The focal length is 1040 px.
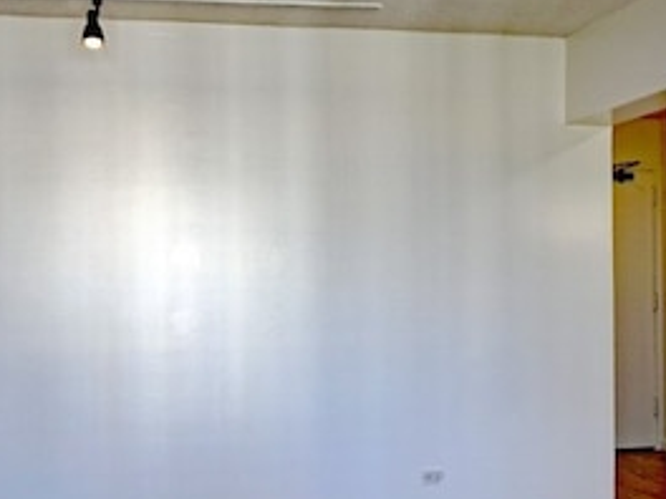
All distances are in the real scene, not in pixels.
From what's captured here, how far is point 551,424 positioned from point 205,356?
179 centimetres

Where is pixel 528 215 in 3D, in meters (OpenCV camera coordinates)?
(0.99, -0.17, 5.24)

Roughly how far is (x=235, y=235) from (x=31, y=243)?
0.92 metres

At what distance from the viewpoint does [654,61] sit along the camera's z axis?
4379 millimetres

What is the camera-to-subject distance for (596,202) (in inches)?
210

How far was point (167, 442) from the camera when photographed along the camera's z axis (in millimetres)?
4851

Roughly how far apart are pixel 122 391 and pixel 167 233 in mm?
767

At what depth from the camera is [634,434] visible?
296 inches

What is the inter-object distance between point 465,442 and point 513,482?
0.33 m

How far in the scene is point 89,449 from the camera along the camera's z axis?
4.78 meters

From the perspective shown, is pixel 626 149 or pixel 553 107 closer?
pixel 553 107

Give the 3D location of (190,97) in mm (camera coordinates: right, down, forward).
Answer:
(-665, -710, 4923)

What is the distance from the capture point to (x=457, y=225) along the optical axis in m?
5.16

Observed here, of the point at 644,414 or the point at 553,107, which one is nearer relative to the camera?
the point at 553,107

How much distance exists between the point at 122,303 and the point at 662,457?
169 inches

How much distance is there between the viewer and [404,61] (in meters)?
5.15

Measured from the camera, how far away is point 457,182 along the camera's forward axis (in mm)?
5169

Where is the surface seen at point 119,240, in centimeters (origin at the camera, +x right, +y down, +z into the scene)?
(-98, -4, 483)

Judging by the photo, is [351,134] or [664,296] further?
[664,296]

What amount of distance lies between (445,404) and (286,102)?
167cm

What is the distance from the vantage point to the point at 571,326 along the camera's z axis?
5254mm
